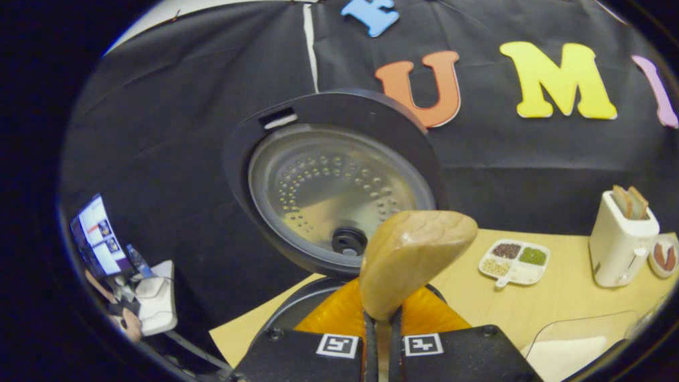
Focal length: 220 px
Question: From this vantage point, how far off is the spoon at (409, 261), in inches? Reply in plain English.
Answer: Looking through the camera, the spoon at (409, 261) is about 2.8 inches away.

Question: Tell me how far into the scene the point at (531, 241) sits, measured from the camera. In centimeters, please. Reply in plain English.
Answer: Looking through the camera, the point at (531, 241) is about 40.1 centimeters away.

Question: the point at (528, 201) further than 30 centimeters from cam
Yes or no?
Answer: Yes

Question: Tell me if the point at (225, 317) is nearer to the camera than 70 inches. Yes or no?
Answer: Yes

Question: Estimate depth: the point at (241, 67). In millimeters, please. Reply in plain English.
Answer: The depth of the point at (241, 67) is 754 millimeters.

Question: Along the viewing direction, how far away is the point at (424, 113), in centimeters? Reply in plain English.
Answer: The distance from the camera to the point at (424, 113) is 65.1 centimeters.

